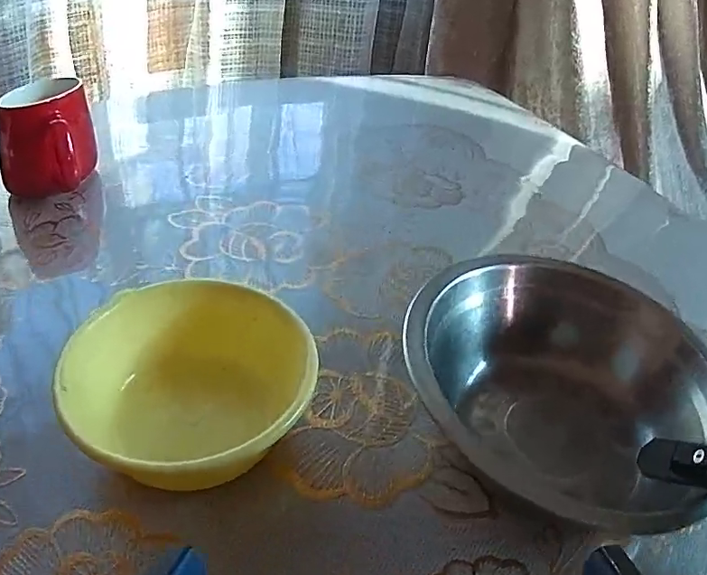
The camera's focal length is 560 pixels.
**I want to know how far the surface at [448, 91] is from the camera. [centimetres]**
76.9

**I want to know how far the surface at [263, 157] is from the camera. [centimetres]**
50.3

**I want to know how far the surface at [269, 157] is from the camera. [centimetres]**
50.1

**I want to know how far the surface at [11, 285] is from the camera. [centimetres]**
32.5

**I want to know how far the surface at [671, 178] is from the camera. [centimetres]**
106.1

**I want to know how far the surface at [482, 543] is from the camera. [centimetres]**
21.4

